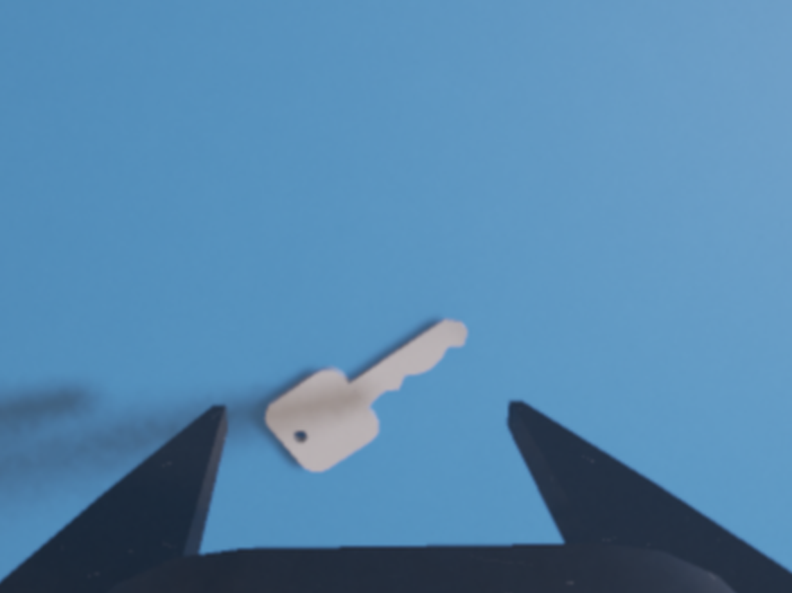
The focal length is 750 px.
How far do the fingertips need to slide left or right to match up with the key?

4 mm to the left

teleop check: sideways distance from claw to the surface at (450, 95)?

19 mm to the right

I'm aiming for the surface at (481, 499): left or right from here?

right

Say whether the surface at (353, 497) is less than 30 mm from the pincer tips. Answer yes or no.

no

